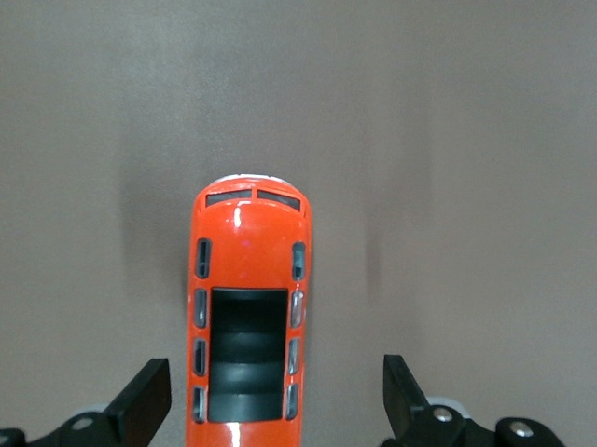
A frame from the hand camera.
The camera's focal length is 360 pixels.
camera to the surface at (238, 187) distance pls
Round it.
5 in

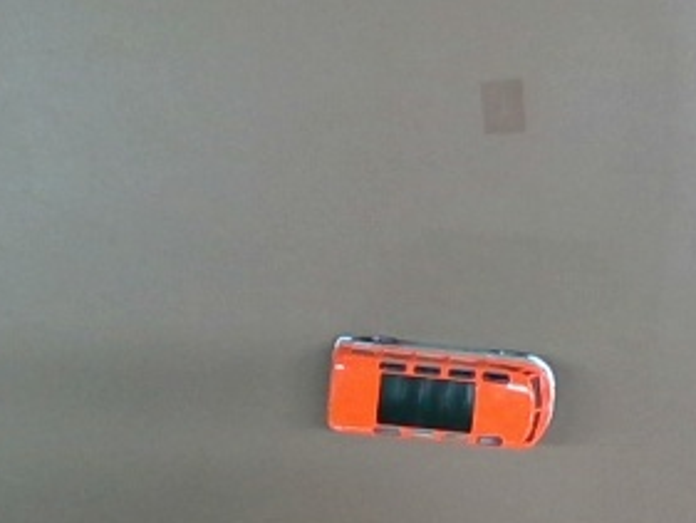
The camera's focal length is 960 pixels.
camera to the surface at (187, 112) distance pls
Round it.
23 in

